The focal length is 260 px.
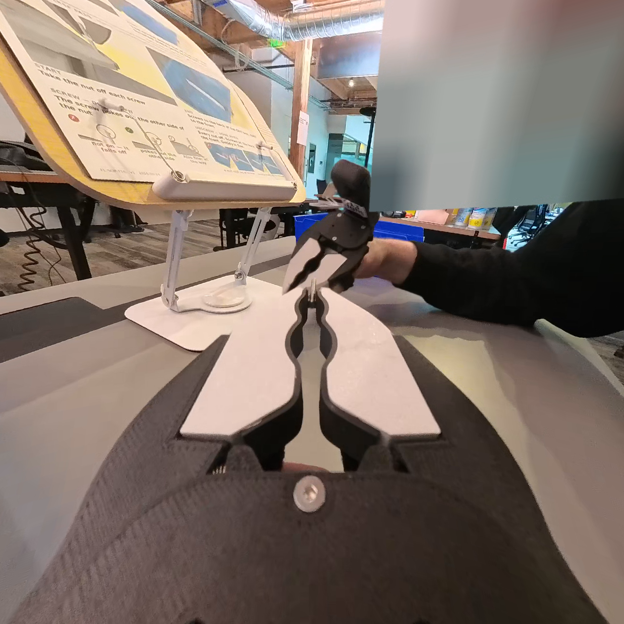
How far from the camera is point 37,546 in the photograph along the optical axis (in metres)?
0.139

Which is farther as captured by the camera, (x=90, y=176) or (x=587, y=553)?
(x=90, y=176)

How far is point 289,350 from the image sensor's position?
3.47 inches

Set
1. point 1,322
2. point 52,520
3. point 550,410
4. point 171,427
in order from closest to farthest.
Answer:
point 171,427
point 52,520
point 550,410
point 1,322

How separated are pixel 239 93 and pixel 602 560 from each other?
2.140 feet

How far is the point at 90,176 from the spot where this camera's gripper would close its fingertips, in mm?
204

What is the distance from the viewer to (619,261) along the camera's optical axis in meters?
0.315

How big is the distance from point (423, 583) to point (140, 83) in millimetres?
420

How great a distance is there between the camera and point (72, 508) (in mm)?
155

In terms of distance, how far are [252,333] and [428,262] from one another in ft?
1.281

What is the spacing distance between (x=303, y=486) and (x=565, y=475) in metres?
0.268

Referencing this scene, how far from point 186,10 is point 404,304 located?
6257mm

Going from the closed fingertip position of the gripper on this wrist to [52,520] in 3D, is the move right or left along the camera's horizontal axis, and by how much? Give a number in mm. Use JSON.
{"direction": "left", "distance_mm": 148}

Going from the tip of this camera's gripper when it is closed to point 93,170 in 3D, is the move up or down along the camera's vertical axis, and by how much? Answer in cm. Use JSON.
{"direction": "up", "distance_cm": 10.1}

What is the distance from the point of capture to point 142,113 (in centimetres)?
26.5

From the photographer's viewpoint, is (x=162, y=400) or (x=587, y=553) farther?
(x=587, y=553)

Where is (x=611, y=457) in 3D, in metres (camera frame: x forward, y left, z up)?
(0.223, -0.255, -0.124)

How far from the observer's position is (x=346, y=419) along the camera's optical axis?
66 mm

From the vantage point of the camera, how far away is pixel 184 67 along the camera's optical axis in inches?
13.73

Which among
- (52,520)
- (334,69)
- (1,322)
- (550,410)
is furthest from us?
(334,69)

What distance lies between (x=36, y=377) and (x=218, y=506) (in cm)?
30.8

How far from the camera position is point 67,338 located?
0.299 meters

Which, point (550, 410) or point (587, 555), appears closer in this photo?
point (587, 555)

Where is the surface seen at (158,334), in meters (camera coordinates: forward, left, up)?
(0.317, 0.186, -0.028)

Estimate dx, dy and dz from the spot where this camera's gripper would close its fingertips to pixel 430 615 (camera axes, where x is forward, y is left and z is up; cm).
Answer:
(-10.6, -1.7, -5.3)

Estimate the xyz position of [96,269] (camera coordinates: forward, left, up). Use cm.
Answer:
(250.6, 206.4, 40.3)

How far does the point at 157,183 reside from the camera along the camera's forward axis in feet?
0.771
